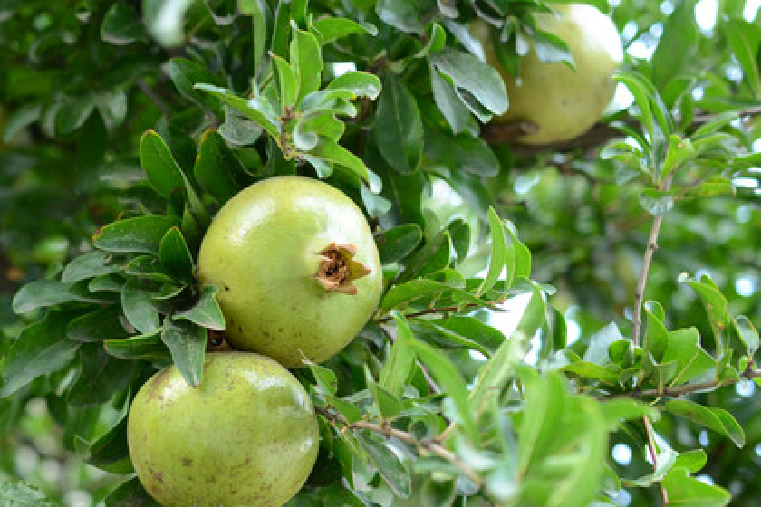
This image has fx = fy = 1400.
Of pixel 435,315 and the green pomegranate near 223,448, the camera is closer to the green pomegranate near 223,448.
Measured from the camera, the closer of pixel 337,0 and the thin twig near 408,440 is the thin twig near 408,440.
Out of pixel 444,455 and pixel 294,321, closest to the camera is pixel 444,455.
